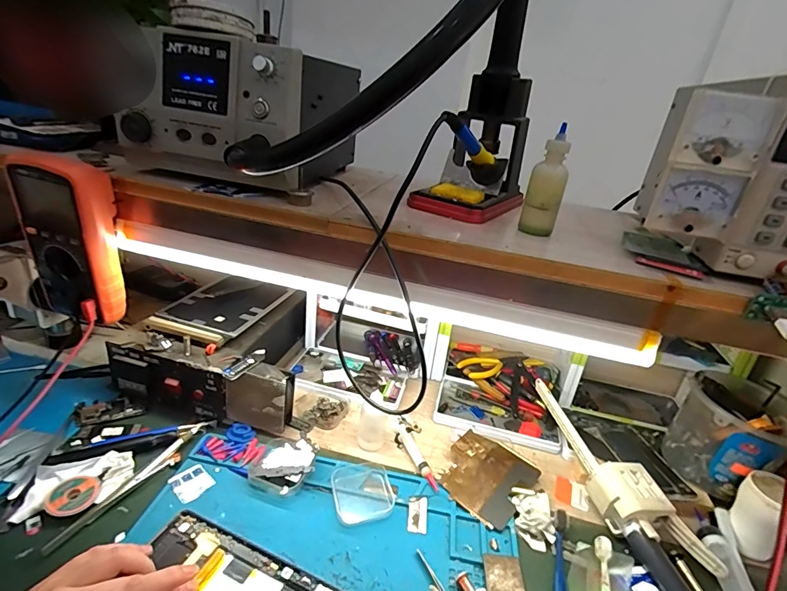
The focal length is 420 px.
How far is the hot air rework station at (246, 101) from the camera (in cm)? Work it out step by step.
Endpoints: (118, 113), (352, 162)
Physical size ~ 28.5 cm
Apparent size = sqrt((352 - 118)**2 + (162 - 113)**2) = 239 px
Distance from the camera = focal length * physical size / apparent size = 420 * 28.5 / 239 = 50.1 cm
